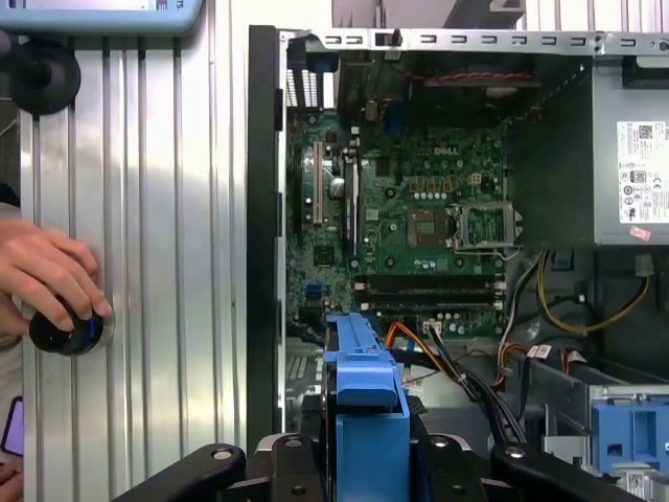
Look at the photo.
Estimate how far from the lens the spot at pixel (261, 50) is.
about 29.2cm
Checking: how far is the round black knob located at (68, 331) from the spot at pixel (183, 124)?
about 24.7cm
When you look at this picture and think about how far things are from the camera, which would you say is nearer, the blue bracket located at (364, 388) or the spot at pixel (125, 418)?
the blue bracket located at (364, 388)
